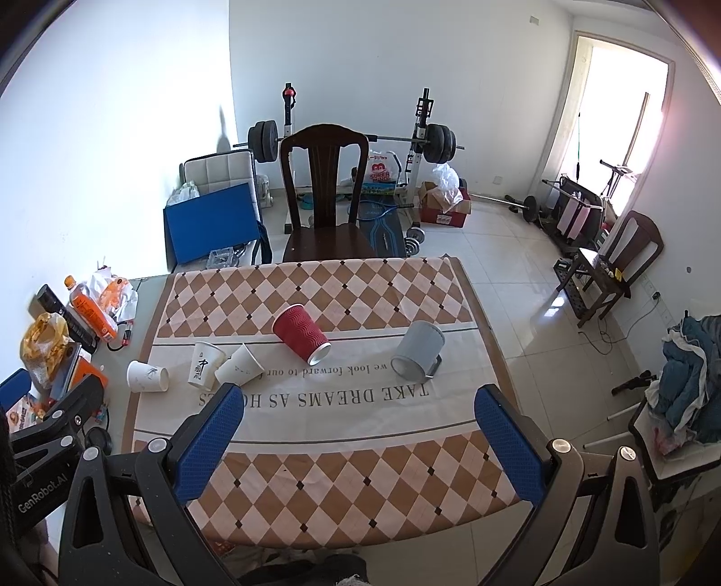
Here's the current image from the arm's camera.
Distance (the surface at (280, 364), the surface at (458, 437)) ... 415 mm
the surface at (260, 496) distance from viewpoint ... 407 mm
the surface at (471, 397) depth value ... 560 mm
closest between the surface at (195, 230) and the surface at (330, 239) ... the surface at (195, 230)
the surface at (225, 182) camera depth ... 1266 mm
more distant of the surface at (458, 437) / the surface at (280, 364) ... the surface at (280, 364)
